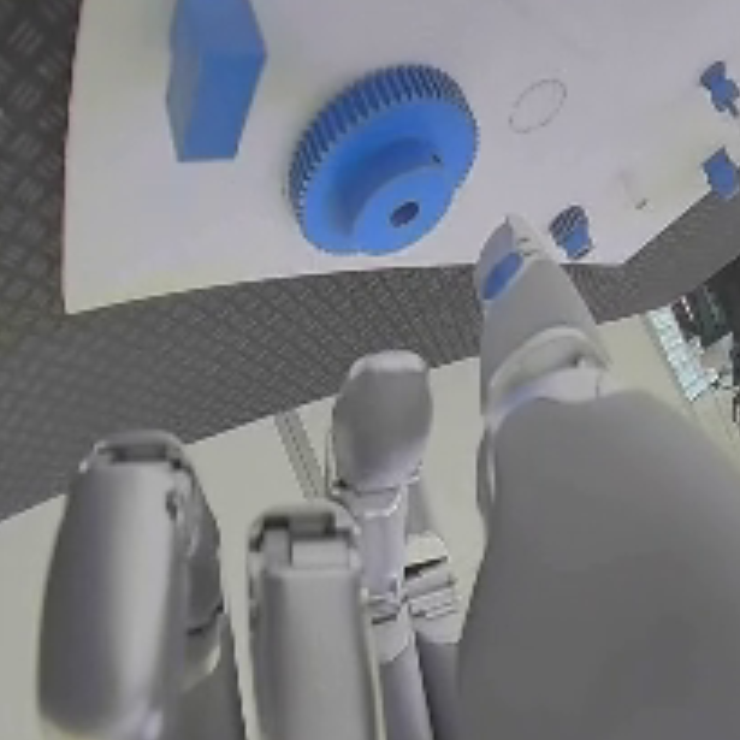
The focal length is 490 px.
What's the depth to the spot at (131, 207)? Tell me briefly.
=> 12.9 centimetres or so.
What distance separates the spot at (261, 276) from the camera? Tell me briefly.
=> Somewhere near 19.1 centimetres.
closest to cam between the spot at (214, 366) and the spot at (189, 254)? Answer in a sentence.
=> The spot at (189, 254) sits closer.
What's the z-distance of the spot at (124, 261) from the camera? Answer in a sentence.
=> It's about 14.4 centimetres away.
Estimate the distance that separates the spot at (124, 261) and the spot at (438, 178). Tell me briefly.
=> About 9.6 centimetres, straight-line.
